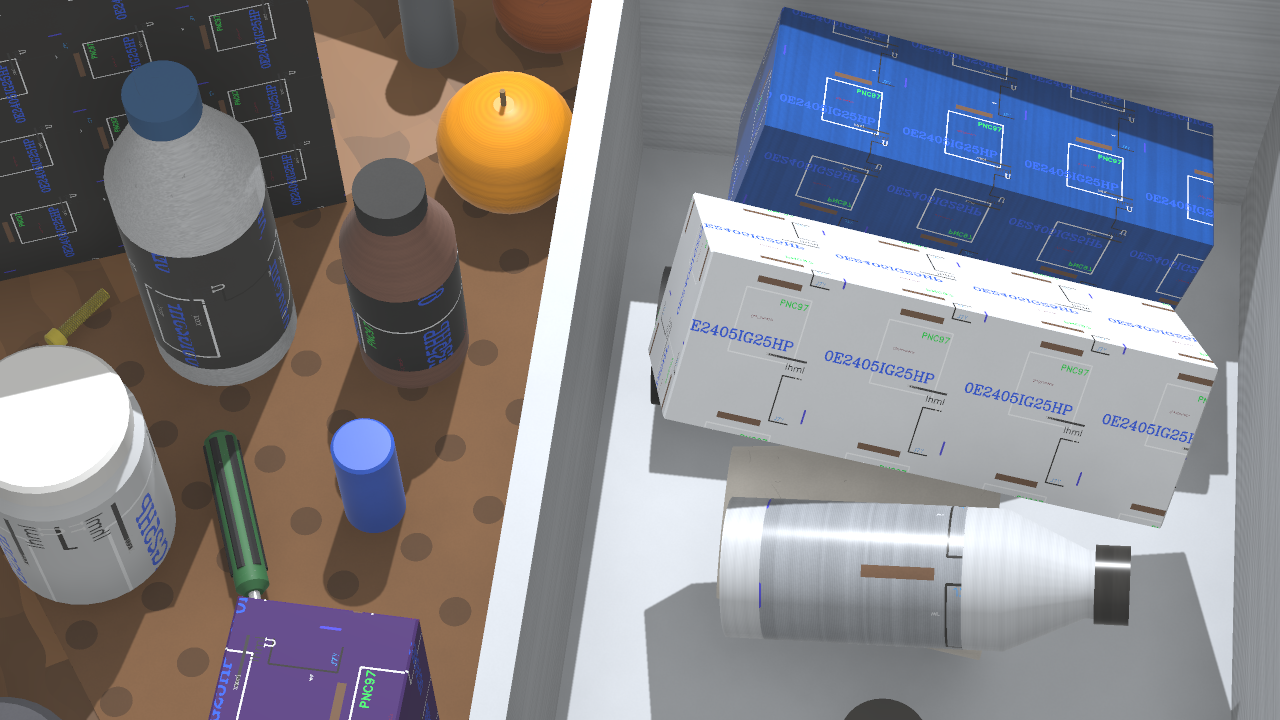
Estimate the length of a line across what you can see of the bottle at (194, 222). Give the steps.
True size ≈ 6.2 cm
Edges: (124, 245), (269, 199)
Size in the image = √((269 − 124)² + (245 − 199)²) = 152 px
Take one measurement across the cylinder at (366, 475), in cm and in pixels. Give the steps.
True size ≈ 2.6 cm
Edges: (338, 481), (399, 469)
Size in the image = √((399 − 338)² + (481 − 469)²) = 62 px
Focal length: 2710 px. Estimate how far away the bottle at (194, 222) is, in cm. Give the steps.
Depth = focal length × true size / size in the image = 2710 × 6.2 / 152 = 110.5 cm
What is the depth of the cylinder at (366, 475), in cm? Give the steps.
Depth = focal length × true size / size in the image = 2710 × 2.6 / 62 = 113.6 cm
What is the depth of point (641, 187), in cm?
124.6
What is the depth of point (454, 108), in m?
1.210
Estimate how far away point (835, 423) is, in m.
1.022
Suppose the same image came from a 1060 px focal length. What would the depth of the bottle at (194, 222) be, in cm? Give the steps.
Depth = focal length × true size / size in the image = 1060 × 6.2 / 152 = 43.2 cm
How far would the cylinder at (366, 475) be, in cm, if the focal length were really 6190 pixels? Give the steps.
Depth = focal length × true size / size in the image = 6190 × 2.6 / 62 = 259.6 cm
